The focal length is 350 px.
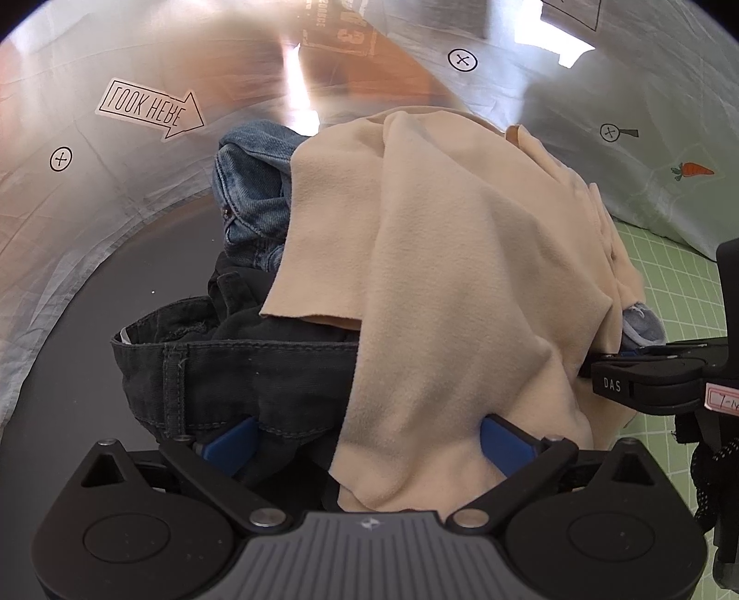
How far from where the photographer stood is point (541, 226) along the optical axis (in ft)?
0.522

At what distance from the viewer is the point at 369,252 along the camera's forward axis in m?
0.151

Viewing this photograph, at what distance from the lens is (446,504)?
118 mm

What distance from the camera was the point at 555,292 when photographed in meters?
0.169

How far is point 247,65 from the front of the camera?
0.297 metres

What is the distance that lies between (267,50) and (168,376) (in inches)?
15.33

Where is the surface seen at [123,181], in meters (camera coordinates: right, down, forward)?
(-0.305, -0.192, 0.314)

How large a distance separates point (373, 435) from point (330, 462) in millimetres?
28

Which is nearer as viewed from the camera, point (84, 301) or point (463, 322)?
point (463, 322)

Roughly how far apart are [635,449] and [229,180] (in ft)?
0.837

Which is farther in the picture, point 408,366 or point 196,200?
point 196,200

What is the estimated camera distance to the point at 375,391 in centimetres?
12.0

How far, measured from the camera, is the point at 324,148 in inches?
6.85

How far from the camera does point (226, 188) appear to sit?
0.202 metres

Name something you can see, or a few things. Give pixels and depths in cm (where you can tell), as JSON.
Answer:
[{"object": "blue jeans", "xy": [251, 184], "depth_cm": 20.4}, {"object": "dark trousers", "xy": [240, 369], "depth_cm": 12.7}, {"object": "dark worktop", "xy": [69, 369]}]

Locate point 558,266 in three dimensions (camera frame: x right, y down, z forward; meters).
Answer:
(0.104, -0.038, 0.166)

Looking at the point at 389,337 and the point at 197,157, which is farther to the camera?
the point at 197,157

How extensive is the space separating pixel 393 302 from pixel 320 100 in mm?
375
